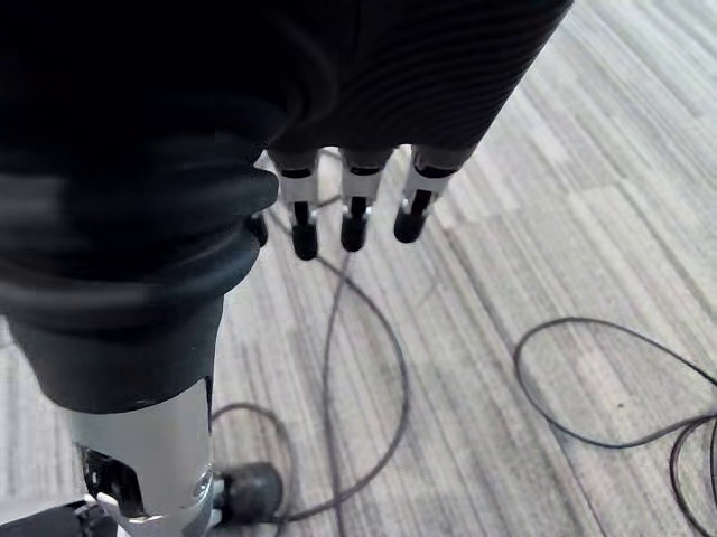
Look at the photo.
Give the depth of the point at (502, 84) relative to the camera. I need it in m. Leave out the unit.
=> 0.068
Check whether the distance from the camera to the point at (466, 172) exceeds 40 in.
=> no
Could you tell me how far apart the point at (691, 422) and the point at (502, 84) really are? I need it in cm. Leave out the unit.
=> 56.0
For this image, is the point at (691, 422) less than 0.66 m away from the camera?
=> yes
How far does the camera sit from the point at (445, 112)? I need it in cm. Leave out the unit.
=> 7.4
